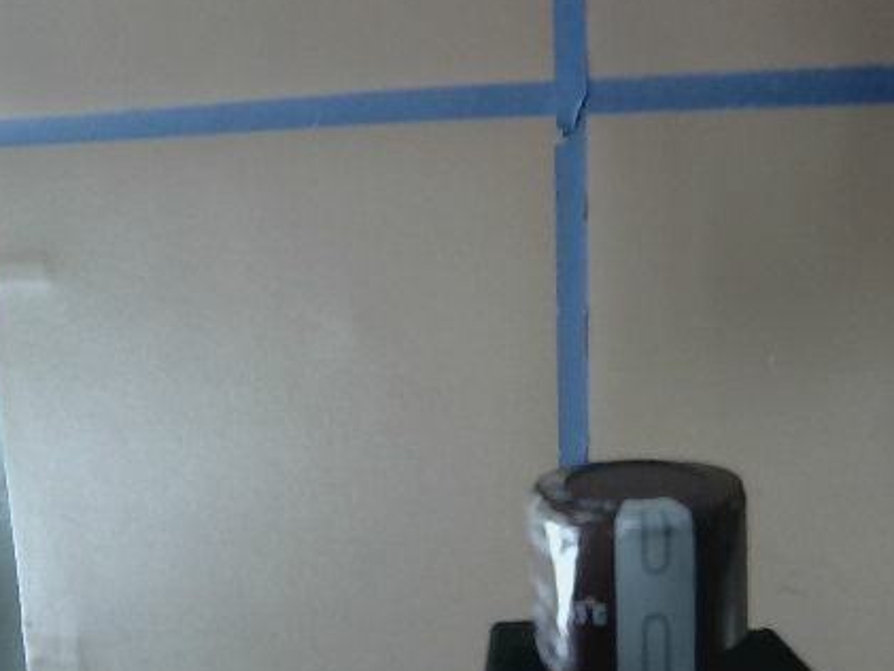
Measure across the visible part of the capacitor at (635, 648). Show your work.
True size ≈ 2.5 cm
Edges: (538, 650), (731, 647)
Size in pixels = √((731 − 538)² + (650 − 647)²) = 193 px
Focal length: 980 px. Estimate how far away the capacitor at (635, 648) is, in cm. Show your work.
Depth = focal length × true size ÷ size in pixels = 980 × 2.5 ÷ 193 = 12.7 cm
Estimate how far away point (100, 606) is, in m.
0.38
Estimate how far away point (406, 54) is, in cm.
29.6
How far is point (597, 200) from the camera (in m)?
0.28
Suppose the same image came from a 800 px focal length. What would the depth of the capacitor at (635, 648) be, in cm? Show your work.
Depth = focal length × true size ÷ size in pixels = 800 × 2.5 ÷ 193 = 10.4 cm
